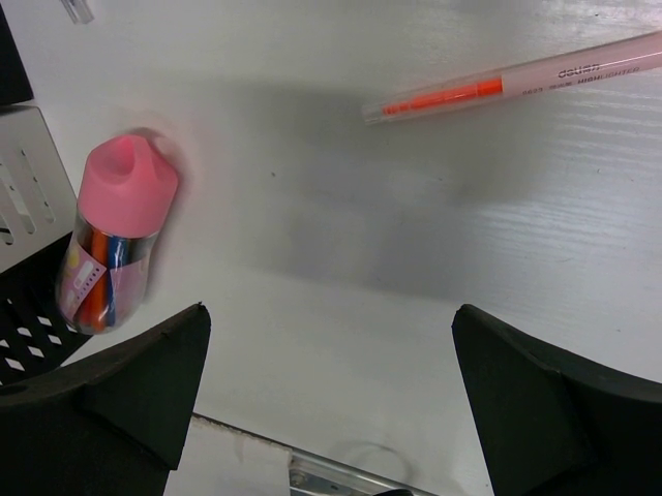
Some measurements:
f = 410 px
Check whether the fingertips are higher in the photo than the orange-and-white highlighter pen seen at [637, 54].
No.

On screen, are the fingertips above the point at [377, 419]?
Yes.

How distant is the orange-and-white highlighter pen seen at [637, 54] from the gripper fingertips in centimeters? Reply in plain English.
It measures 13.2 centimetres.

